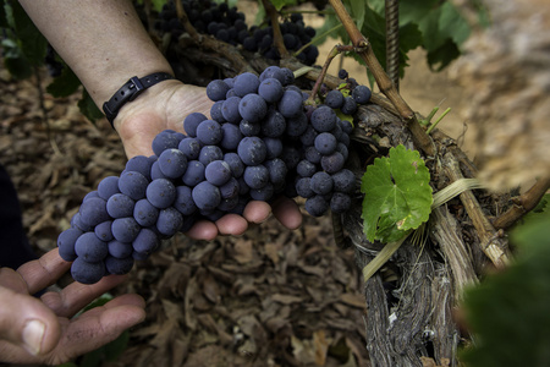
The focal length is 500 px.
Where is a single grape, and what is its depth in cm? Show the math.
Pixel: (91, 247)
Edges: (76, 240), (105, 256)
Size in pixels = sqrt((105 - 76)^2 + (256 - 240)^2) = 33 px
Actual size: about 2.0 cm
Distance from the camera = focal length * actual size / size in pixels = 500 * 2.0 / 33 = 30.3 cm
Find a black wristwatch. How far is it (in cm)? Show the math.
Pixel: (131, 93)
Edges: (104, 111), (166, 72)
Size in pixels = sqrt((166 - 104)^2 + (111 - 72)^2) = 73 px
Actual size: about 6.1 cm
Distance from the camera = focal length * actual size / size in pixels = 500 * 6.1 / 73 = 41.8 cm
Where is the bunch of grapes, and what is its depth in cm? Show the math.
Pixel: (214, 171)
Edges: (58, 245), (341, 105)
Size in pixels = sqrt((341 - 58)^2 + (245 - 105)^2) = 316 px
Actual size: about 19.3 cm
Distance from the camera = focal length * actual size / size in pixels = 500 * 19.3 / 316 = 30.5 cm
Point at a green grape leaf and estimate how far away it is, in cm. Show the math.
Pixel: (395, 195)
Edges: (383, 241), (407, 149)
Size in pixels = sqrt((407 - 383)^2 + (241 - 149)^2) = 95 px
Actual size: about 5.8 cm
Distance from the camera = focal length * actual size / size in pixels = 500 * 5.8 / 95 = 30.5 cm
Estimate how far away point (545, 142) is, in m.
0.153
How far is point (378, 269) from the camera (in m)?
0.332
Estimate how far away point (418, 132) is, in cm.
31.3
